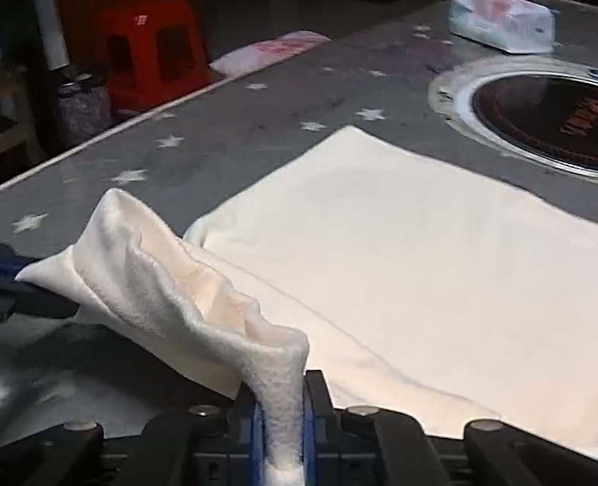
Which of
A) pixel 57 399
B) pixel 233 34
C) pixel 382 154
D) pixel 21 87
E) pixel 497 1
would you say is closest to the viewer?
pixel 57 399

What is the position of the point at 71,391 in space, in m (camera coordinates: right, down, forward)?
(-0.114, 0.075, 0.265)

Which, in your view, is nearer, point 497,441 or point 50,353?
point 497,441

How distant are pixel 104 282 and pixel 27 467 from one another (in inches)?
4.22

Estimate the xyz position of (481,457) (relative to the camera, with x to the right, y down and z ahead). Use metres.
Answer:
(0.028, 0.032, 0.079)

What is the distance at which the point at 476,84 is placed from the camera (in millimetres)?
584

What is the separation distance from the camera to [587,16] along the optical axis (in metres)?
0.857

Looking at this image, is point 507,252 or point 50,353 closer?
point 50,353

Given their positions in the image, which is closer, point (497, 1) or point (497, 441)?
point (497, 441)

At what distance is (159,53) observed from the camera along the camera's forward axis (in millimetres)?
1988

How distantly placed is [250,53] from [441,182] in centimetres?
90.2

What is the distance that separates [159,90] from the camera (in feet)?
6.570

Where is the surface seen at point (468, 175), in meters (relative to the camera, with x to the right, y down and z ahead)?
(0.124, -0.049, 0.403)

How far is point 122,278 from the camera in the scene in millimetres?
169

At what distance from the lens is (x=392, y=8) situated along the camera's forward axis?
3572 mm

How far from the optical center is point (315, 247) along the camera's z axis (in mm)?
343

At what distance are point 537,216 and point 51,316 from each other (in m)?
0.301

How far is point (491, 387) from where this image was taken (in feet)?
0.818

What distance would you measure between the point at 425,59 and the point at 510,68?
104 mm

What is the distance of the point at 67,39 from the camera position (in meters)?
1.893

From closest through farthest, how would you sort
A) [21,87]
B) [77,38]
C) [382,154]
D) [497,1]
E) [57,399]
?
[57,399], [382,154], [497,1], [21,87], [77,38]

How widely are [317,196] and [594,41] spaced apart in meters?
0.615
